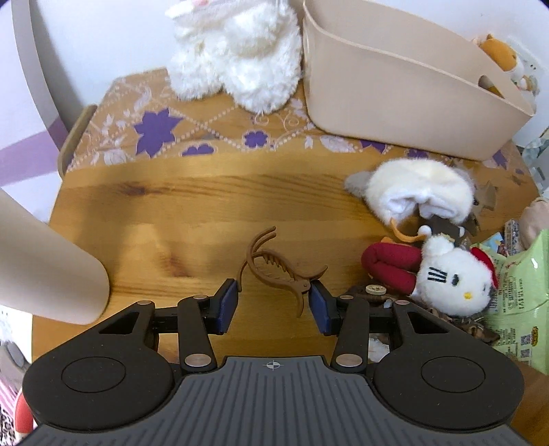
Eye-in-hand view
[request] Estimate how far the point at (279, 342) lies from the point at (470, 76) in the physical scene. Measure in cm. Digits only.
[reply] 46.4
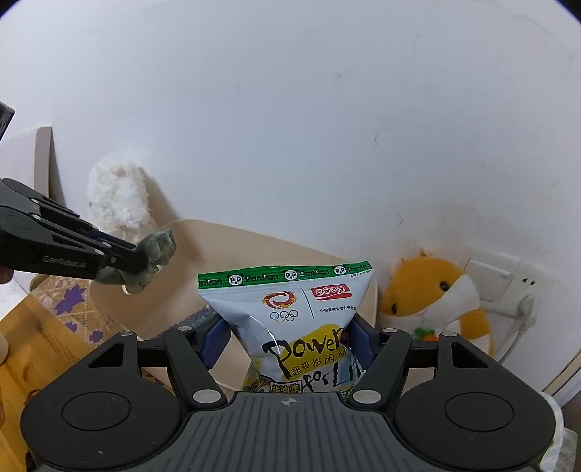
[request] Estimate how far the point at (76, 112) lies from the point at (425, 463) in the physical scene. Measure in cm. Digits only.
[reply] 61.4
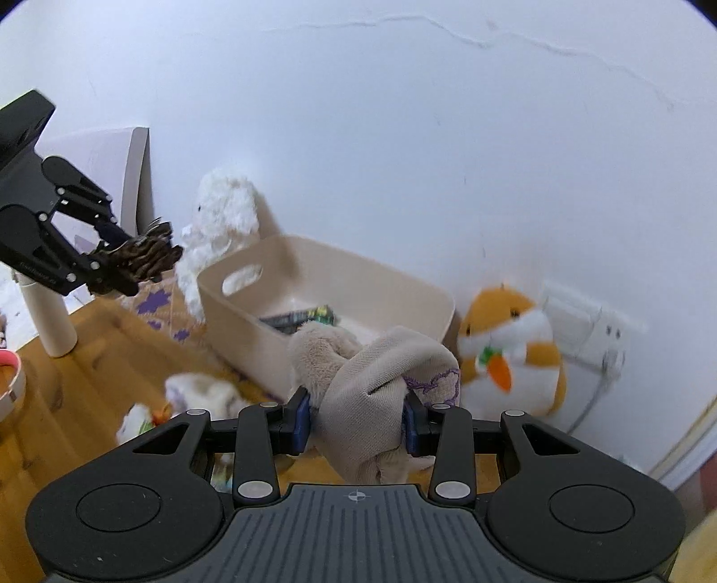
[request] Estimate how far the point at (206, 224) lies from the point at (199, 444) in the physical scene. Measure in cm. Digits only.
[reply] 44.4
